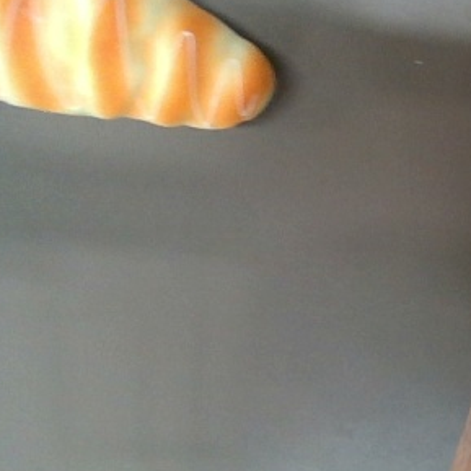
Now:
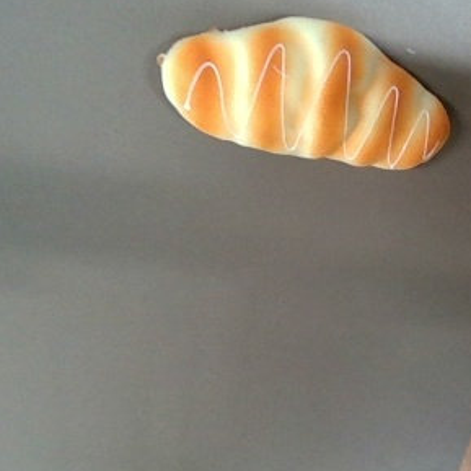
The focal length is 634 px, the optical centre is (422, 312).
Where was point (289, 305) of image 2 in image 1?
[126, 285]
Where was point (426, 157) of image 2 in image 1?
[246, 113]
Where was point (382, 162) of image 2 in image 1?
[192, 120]
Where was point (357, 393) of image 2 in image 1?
[224, 377]
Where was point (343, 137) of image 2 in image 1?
[131, 92]
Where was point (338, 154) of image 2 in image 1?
[134, 112]
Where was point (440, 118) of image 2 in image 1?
[257, 67]
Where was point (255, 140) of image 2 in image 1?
[25, 98]
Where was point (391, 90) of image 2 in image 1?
[184, 35]
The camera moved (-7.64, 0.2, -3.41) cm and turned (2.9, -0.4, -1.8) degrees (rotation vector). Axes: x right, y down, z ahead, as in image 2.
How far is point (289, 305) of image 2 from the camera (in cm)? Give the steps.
Match in image 1: (126, 285)
Lens distortion: small
With the camera's turn undone = (126, 285) rotated by (-2.9, 0.4, 1.8) degrees = (132, 308)
Disparity in x = 132 − 289 = -157 px
Pixels from centre = 132 − 422 = -290 px
Depth = (focal length × move right − pixels from centre × move ahead) / disparity = (634 × (-7.64) − (-290) × (-3.41)) / (-157) = (-4843.76 − 988.9) / (-157) = -5832.66 / (-157) = 37.2 cm
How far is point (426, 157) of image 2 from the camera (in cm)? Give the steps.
Match in image 1: (246, 113)
Lens distortion: small
With the camera's turn undone = (246, 113) rotated by (-2.9, 0.4, 1.8) degrees = (259, 143)
Disparity in x = 259 − 426 = -167 px
Pixels from centre = 259 − 422 = -163 px
Depth = (focal length × move right − pixels from centre × move ahead) / disparity = (634 × (-7.64) − (-163) × (-3.41)) / (-167) = (-4843.76 − 555.83) / (-167) = -5399.59 / (-167) = 32.3 cm
